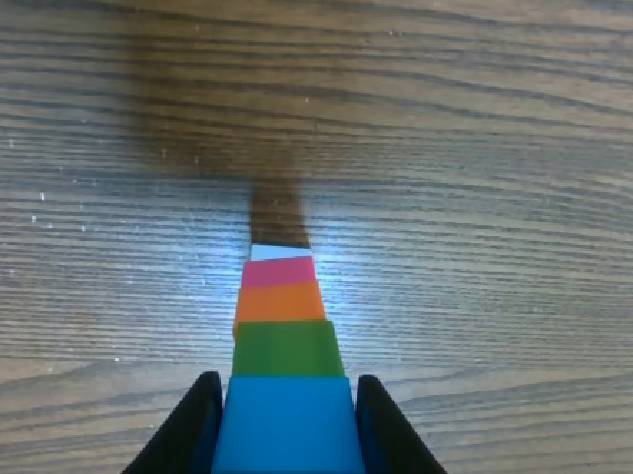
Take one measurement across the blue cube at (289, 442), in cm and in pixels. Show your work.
True size ~ 2.3 cm
Endpoints: (218, 442), (358, 442)
Size in the image = 358 - 218 = 140 px
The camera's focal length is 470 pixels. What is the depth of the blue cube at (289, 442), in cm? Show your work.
Distance from the camera = focal length * true size / size in the image = 470 * 2.3 / 140 = 7.7 cm
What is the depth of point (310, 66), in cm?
17.8
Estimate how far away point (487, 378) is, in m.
0.230
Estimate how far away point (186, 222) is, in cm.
19.8
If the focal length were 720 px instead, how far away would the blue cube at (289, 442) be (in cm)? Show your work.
Distance from the camera = focal length * true size / size in the image = 720 * 2.3 / 140 = 11.8 cm
